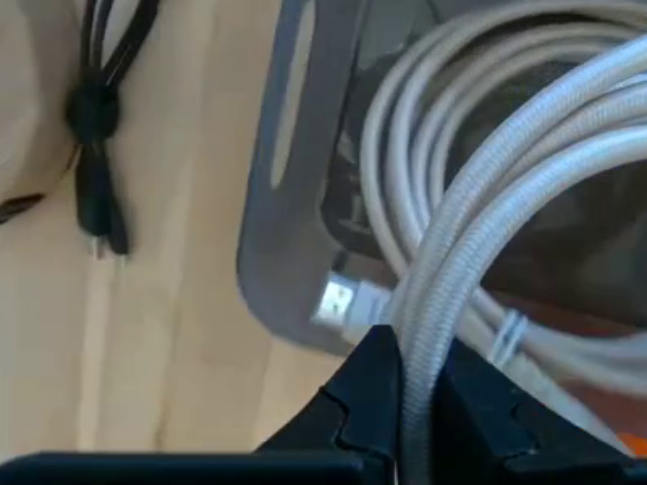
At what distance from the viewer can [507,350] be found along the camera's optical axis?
0.464 ft

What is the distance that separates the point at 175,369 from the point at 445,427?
208mm

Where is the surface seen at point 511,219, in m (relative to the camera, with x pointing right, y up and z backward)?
(0.032, 0.004, -0.086)

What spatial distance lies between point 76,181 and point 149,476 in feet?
0.76

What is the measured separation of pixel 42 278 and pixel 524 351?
8.89 inches

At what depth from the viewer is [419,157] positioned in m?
0.17

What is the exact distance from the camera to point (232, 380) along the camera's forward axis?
0.845ft

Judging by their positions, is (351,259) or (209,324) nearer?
(351,259)

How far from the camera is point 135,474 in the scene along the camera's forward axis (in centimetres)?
3.6

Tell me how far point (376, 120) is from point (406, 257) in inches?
1.89

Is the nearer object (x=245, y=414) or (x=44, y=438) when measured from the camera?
(x=245, y=414)

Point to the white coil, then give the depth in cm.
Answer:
(421, 343), 8.5 cm

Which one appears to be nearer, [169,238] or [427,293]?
[427,293]

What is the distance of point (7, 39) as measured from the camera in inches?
7.96

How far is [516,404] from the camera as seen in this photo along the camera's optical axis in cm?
6.9

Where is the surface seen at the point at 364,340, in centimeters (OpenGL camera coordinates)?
(0.8, -1.8, -9.8)

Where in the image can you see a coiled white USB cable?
(594, 109)

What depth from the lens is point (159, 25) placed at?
223mm

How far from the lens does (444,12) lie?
0.20 m
